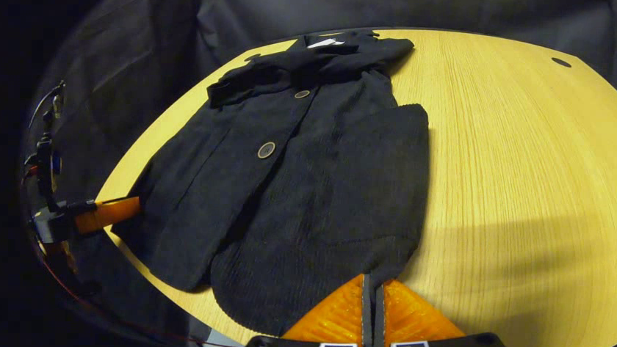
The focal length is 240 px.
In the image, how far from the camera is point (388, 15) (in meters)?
0.650

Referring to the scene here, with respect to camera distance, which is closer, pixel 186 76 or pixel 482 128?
pixel 482 128

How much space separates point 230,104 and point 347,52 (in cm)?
20.3

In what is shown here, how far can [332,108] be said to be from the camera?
261 mm

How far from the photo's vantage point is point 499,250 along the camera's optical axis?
0.387 ft

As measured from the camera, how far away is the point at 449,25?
58.1cm

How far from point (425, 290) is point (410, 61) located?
1.305 feet

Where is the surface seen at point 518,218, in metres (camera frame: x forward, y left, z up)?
(0.126, -0.154, -0.035)

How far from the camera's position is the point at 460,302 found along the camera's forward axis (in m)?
0.106

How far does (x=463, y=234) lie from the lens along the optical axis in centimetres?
13.7

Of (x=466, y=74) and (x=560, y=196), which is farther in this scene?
(x=466, y=74)

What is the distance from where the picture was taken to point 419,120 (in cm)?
19.9

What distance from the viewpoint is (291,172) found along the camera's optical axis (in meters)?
0.213

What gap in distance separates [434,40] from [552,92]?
302 mm

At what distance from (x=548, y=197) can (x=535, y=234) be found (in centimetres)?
4.7

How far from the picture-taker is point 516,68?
28.4 cm

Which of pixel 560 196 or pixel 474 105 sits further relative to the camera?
pixel 474 105

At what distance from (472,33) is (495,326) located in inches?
36.43

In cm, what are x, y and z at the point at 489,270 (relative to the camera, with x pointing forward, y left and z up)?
(11.2, -11.4, -7.0)

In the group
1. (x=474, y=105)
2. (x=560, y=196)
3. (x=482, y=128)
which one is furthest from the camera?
(x=474, y=105)

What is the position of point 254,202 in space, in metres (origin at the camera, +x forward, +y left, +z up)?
(0.203, 0.047, -0.026)

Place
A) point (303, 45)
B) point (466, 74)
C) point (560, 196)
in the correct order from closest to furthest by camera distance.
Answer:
point (560, 196) < point (466, 74) < point (303, 45)

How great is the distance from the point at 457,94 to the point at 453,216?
8.19 inches
